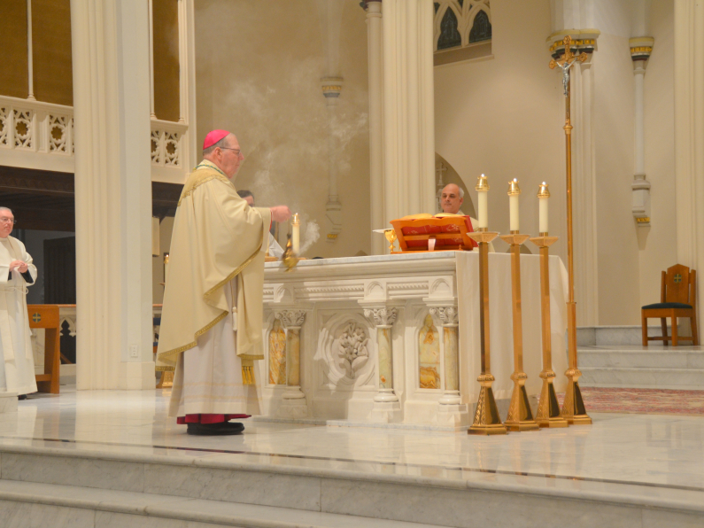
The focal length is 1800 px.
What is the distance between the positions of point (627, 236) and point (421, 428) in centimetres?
1897

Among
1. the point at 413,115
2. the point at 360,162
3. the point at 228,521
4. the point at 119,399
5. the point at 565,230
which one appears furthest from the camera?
the point at 360,162

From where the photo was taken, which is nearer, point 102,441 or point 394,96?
point 102,441

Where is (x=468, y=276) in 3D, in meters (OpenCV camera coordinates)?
(0.63, 0.07, 9.76)

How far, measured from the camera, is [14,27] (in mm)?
22153

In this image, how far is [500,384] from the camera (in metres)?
10.1

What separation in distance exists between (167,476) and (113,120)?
1027 centimetres

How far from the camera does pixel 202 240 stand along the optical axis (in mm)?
9598

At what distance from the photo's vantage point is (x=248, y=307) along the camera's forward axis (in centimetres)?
960

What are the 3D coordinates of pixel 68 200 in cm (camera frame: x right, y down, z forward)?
(-396, -88, 2509)

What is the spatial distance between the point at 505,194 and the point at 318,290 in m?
19.6

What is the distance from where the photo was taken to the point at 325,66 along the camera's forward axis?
32467 mm

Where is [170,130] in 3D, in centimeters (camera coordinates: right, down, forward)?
(-242, -177, 2393)

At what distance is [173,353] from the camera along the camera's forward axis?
954cm

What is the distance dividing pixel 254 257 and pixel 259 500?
2.65 meters

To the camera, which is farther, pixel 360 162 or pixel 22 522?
pixel 360 162

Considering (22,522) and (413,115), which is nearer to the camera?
(22,522)

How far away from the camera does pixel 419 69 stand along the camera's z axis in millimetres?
19332

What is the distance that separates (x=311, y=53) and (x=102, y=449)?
24.4m

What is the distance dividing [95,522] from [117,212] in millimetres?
10362

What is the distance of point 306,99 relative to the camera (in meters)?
32.5

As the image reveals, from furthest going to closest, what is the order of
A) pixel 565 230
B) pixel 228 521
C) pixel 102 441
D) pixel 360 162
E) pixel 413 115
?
pixel 360 162 > pixel 565 230 > pixel 413 115 > pixel 102 441 > pixel 228 521

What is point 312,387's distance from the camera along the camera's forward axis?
10913 mm
